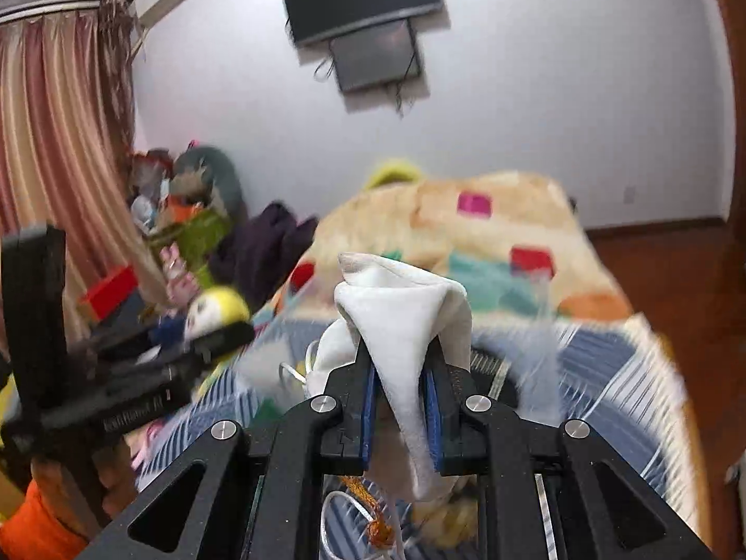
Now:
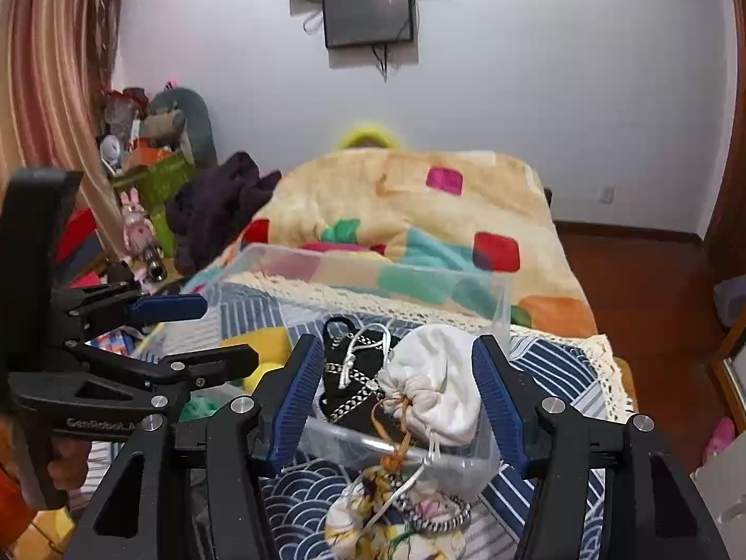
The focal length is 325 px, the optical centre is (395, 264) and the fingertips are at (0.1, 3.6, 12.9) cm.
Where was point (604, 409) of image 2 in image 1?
[642, 383]
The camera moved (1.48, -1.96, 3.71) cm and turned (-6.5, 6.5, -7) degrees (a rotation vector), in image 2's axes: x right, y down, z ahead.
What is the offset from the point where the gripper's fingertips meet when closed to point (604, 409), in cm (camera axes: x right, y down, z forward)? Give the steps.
Same point in image 1: (642, 383)
Lens distortion: too large to triangulate
Depth ≈ 20.5 cm
Right of the camera ≈ 17.2 cm
Down from the camera ≈ 11.9 cm
Offset = (right, down, depth) − fingertips = (17.2, 11.9, 20.5) − (0.1, 3.6, 12.9) = (17.1, 8.3, 7.6) cm
Between the fingers? no
